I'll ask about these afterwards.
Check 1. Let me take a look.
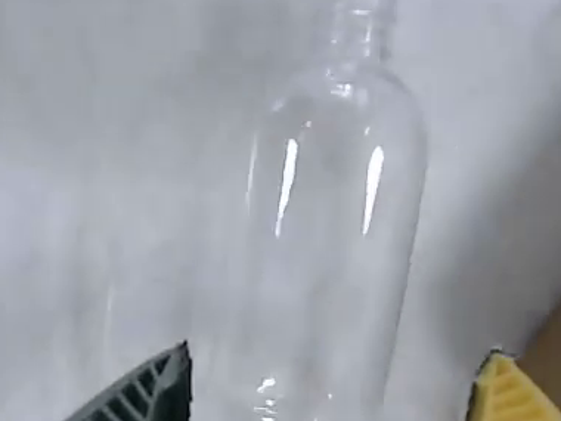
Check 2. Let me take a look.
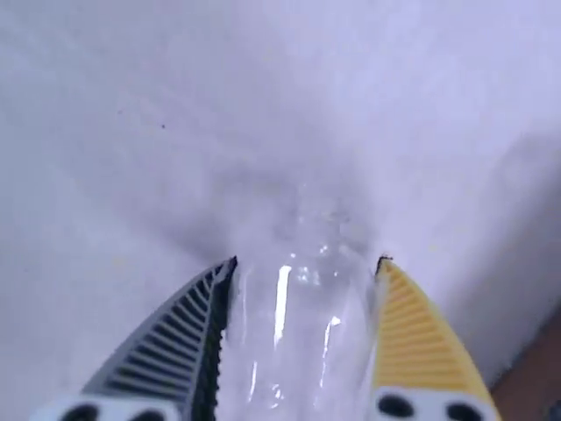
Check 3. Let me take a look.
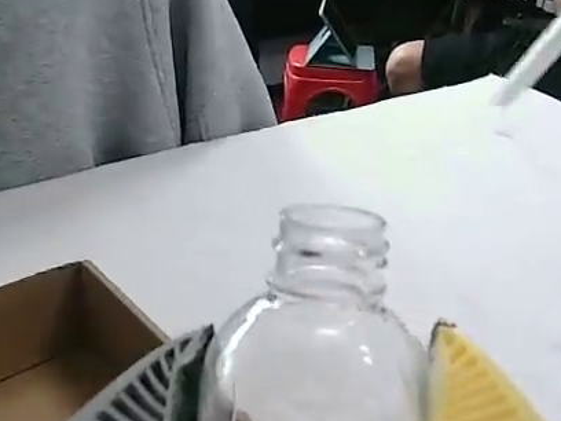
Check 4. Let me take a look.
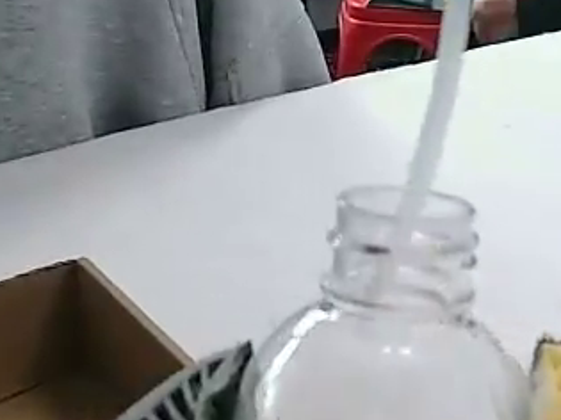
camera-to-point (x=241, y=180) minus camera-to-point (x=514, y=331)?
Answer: ~12.8 cm.
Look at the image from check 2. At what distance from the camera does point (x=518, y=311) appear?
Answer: ~13.6 cm.
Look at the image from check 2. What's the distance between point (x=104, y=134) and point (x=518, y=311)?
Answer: ~14.4 cm.
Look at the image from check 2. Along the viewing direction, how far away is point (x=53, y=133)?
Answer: ~10.8 cm.
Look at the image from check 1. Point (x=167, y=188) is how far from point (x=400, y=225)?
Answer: ~6.1 cm.
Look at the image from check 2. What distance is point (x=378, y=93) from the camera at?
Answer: ~10.9 cm.
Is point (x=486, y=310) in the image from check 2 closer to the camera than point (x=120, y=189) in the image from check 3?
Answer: Yes.
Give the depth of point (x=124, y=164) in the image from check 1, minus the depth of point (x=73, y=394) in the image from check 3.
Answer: -15.3 cm.
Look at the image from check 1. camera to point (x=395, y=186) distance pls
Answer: ~17.5 cm.
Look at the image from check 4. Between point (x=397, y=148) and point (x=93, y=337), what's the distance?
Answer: ~24.9 cm.
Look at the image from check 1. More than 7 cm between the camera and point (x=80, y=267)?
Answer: Yes.
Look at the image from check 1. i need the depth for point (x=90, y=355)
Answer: ~16.6 cm.
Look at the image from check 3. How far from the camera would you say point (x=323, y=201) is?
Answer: ~47.7 cm.
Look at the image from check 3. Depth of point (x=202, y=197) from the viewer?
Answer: ~48.6 cm.
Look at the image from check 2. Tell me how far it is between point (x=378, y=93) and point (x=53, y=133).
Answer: ~8.9 cm.
